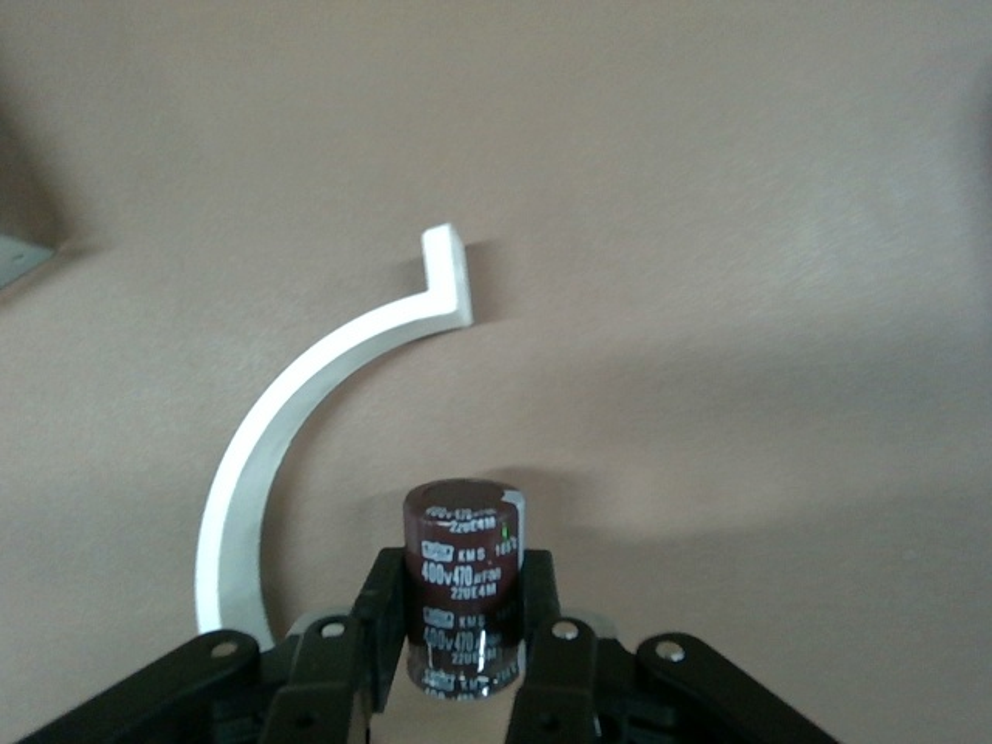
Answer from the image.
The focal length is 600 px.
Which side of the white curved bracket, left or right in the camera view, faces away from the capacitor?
left
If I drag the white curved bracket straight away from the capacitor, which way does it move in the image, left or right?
left
